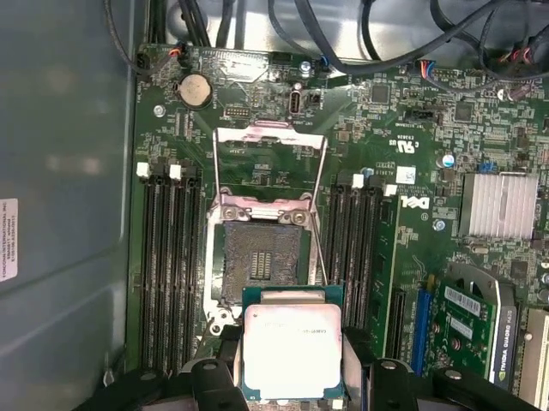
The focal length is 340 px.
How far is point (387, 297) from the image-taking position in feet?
0.672

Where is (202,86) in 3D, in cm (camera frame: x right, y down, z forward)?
(-4.7, -8.0, 22.0)

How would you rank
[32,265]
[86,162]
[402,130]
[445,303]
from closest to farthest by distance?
[32,265] → [86,162] → [445,303] → [402,130]

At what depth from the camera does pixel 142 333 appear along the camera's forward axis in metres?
0.235

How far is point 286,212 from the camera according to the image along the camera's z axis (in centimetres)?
22.7

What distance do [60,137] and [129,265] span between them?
0.355ft

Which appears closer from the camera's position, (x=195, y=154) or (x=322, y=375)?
(x=322, y=375)

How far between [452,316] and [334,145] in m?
0.128

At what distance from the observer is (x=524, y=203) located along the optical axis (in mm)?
225

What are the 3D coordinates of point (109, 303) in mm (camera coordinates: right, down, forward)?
(-108, 61, 220)

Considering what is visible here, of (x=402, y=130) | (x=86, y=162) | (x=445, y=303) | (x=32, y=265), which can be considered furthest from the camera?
(x=402, y=130)

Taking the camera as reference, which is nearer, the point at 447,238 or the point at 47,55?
the point at 47,55

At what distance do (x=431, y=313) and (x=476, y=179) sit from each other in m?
0.094

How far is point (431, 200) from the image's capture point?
234 mm

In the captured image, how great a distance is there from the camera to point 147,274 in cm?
23.1

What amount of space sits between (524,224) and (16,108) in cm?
28.7

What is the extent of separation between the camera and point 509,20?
0.232 metres

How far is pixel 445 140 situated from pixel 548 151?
2.89 inches

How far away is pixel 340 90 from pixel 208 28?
0.104m

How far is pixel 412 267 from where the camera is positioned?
0.237m

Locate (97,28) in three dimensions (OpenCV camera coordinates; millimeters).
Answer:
(-93, -96, 177)

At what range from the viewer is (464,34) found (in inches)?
8.59

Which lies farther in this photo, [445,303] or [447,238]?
[447,238]
